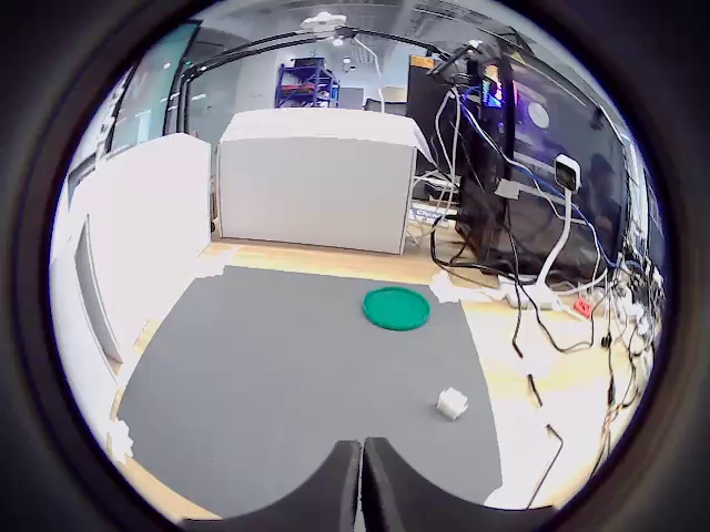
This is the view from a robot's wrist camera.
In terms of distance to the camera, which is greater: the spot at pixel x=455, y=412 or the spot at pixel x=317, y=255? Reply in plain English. Farther: the spot at pixel x=317, y=255
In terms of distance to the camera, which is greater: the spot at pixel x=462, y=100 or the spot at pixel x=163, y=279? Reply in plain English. Farther: the spot at pixel x=462, y=100
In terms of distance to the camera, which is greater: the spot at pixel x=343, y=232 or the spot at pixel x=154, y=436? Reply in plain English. Farther: the spot at pixel x=343, y=232
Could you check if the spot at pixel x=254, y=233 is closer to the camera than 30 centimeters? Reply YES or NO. NO
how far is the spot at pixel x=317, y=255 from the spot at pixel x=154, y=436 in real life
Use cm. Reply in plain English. 41.0 centimeters
